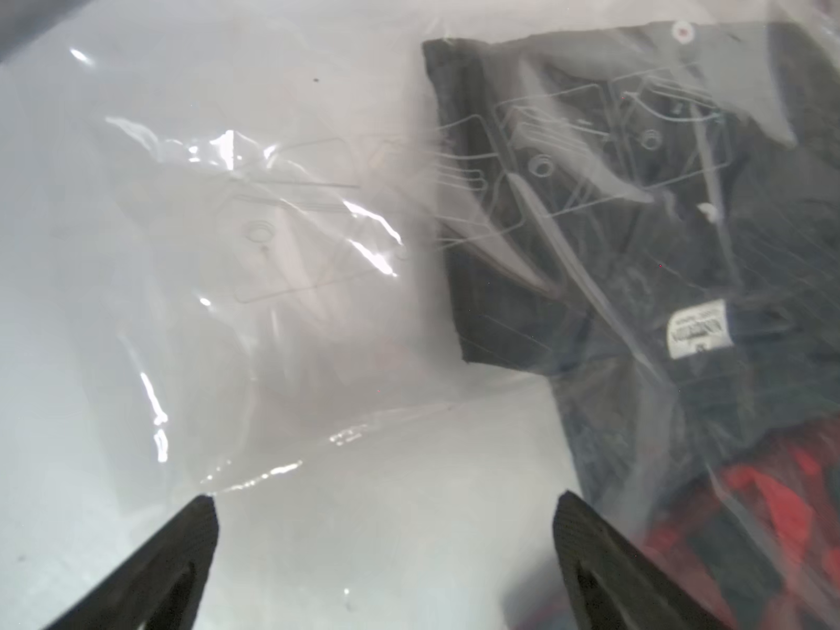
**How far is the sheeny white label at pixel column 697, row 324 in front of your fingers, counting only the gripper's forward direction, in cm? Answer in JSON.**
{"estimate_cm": 7.5}

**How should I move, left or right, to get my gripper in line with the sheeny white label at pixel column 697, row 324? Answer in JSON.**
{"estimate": "right"}

